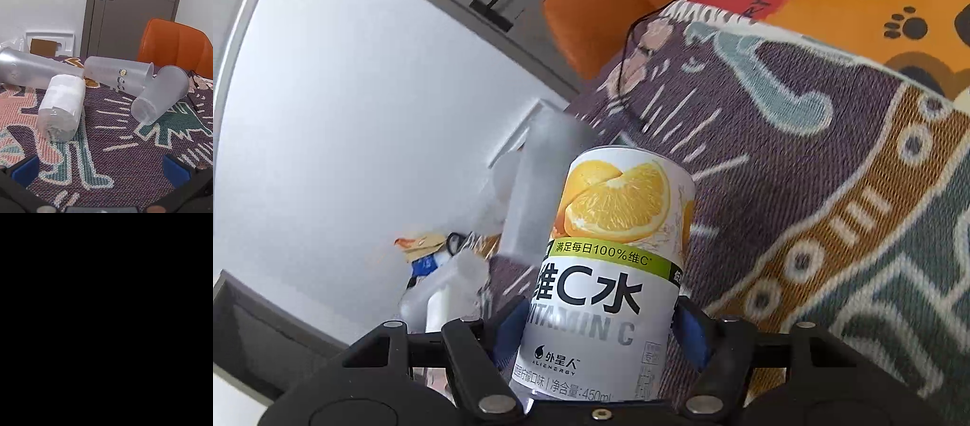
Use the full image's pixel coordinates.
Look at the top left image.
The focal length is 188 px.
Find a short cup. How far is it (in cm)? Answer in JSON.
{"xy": [160, 94], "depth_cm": 33.5}
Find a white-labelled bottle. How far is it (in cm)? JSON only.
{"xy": [60, 106], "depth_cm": 24.4}
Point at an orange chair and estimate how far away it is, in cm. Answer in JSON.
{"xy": [176, 49], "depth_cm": 83.2}
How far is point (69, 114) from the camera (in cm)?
24.5
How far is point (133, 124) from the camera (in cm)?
33.4
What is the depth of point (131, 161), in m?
0.263
